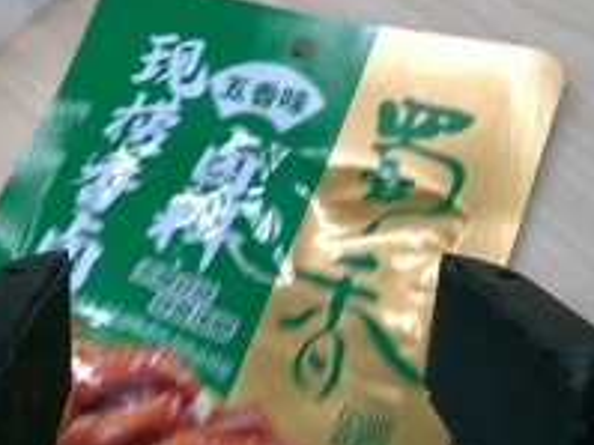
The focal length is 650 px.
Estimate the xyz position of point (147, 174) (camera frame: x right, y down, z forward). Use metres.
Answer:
(-0.050, -0.016, 0.213)

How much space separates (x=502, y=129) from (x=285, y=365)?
96mm

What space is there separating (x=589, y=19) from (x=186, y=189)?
141 mm

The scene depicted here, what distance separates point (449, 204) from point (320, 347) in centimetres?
5.8

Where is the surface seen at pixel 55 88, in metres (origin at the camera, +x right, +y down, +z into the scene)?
(-0.097, -0.054, 0.251)

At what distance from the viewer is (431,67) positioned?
0.718 feet

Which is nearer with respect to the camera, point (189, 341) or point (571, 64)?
point (189, 341)

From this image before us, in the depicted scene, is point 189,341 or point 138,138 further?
point 138,138

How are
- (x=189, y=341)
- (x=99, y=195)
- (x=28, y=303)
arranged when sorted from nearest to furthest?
(x=28, y=303) → (x=189, y=341) → (x=99, y=195)

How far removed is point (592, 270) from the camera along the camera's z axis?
0.634 ft

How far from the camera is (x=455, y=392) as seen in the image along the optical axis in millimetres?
98

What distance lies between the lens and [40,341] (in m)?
0.08

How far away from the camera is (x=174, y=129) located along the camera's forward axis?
0.724ft

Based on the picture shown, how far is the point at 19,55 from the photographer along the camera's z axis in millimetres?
261

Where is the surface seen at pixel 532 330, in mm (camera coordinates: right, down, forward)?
(27, 13, 81)

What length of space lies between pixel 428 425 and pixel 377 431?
13mm

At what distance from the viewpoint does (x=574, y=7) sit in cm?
23.3

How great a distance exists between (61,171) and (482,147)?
0.14 meters

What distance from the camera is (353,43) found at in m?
0.23

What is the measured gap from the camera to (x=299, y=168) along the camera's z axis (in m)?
0.21

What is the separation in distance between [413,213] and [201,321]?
0.232 ft

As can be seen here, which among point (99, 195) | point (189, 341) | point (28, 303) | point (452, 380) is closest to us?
point (28, 303)

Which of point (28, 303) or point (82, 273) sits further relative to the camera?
point (82, 273)
